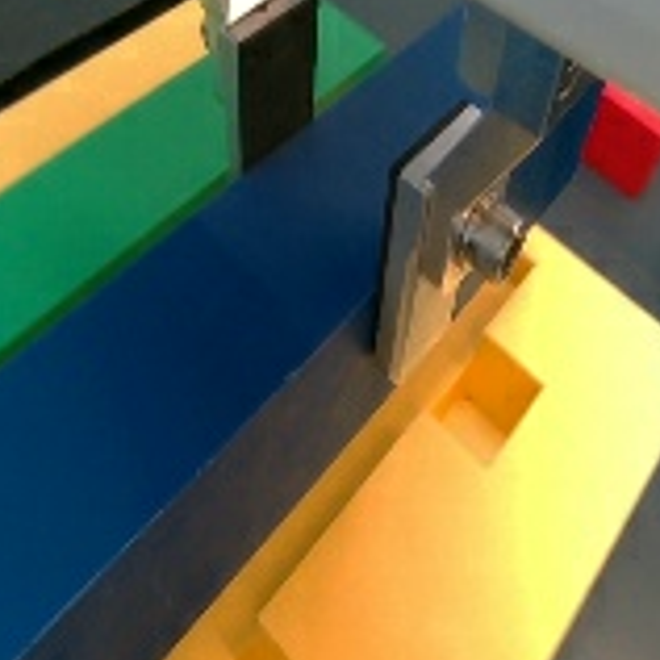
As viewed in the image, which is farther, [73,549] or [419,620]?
[419,620]

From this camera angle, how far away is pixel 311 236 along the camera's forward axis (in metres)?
0.133

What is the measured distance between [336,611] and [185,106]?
0.415ft

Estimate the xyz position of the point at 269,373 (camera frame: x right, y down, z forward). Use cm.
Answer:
(-1.1, 0.6, 11.4)

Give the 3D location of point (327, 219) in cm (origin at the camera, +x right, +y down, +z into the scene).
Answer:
(-0.1, -1.7, 13.6)

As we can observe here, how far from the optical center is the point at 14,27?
1.069 feet

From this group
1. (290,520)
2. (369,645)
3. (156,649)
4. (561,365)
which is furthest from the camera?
(561,365)

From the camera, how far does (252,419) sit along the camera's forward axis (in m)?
0.109

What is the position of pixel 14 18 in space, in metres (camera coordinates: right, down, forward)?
(-0.158, -0.117, 0.326)

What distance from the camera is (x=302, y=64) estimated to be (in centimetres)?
14.3

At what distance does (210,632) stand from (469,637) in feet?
0.217

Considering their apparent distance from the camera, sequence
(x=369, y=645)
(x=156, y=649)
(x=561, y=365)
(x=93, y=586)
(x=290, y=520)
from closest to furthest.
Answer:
(x=93, y=586) < (x=156, y=649) < (x=369, y=645) < (x=290, y=520) < (x=561, y=365)

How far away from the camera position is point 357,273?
12.9 centimetres

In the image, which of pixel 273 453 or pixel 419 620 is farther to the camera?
pixel 419 620

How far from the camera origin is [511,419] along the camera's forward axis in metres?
0.221

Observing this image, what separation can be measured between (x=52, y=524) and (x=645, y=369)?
0.186 m

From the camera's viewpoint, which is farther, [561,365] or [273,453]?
[561,365]

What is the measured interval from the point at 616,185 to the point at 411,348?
262 mm

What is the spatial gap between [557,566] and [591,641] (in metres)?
0.064

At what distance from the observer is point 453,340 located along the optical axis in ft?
0.731

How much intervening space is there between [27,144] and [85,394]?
15.4 cm

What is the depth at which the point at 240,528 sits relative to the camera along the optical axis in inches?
4.88

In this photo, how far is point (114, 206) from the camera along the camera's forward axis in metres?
0.185
